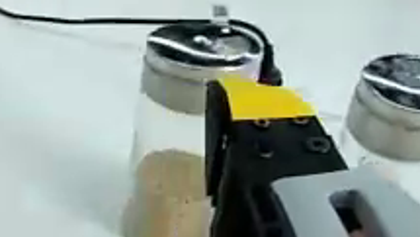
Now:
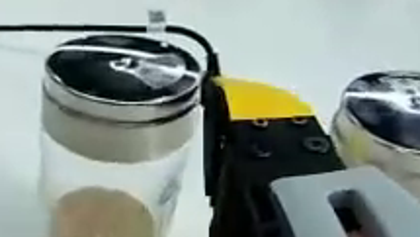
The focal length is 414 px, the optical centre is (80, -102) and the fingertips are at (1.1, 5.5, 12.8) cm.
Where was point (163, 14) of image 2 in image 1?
[225, 9]
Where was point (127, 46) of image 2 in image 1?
[202, 31]
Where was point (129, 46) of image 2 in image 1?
[204, 31]
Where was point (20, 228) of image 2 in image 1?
[102, 188]
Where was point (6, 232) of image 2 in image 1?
[92, 190]
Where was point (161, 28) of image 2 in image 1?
[224, 21]
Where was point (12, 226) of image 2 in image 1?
[95, 186]
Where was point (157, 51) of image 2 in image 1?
[227, 35]
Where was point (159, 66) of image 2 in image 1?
[231, 45]
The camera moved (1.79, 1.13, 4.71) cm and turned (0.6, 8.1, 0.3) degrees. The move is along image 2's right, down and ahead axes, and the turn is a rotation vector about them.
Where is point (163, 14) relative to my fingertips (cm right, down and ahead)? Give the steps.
Match in image 1: (225, 9)
Lens distortion: too large to triangulate
Depth by eye ≈ 33.3 cm
Right of the camera ≈ 6.9 cm
Down from the camera ≈ 9.8 cm
Offset = (right, down, depth) - fingertips = (6.9, 9.8, 33.3) - (1.1, 5.5, 12.8) = (5.8, 4.3, 20.5) cm
Between the fingers? no
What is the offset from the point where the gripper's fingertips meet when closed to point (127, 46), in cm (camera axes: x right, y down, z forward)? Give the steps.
Match in image 1: (202, 31)
Lens distortion: too large to triangulate
Depth by eye ≈ 14.5 cm
Right of the camera ≈ 1.7 cm
Down from the camera ≈ 5.4 cm
Offset = (right, down, depth) - fingertips = (1.7, 5.4, 14.5) - (1.1, 5.5, 12.8) = (0.6, -0.1, 1.7) cm
Between the fingers? no
